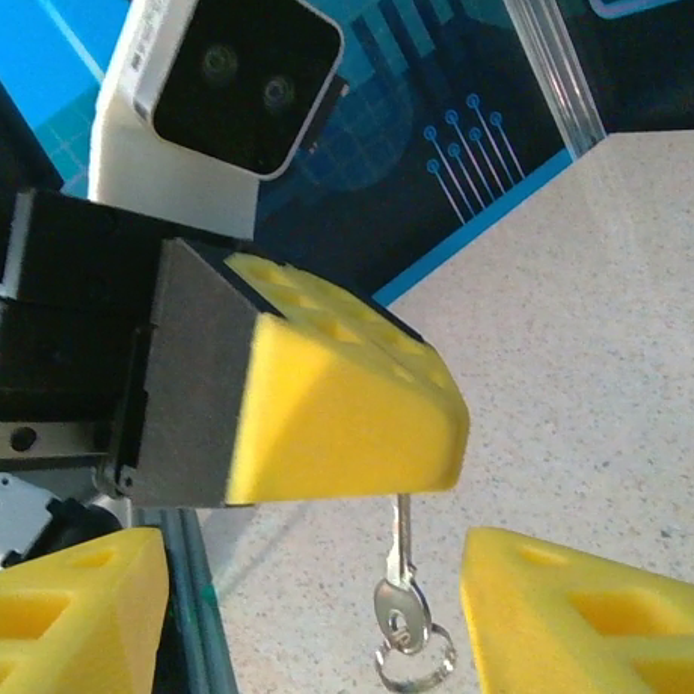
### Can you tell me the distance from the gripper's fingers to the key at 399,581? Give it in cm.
2.2 cm

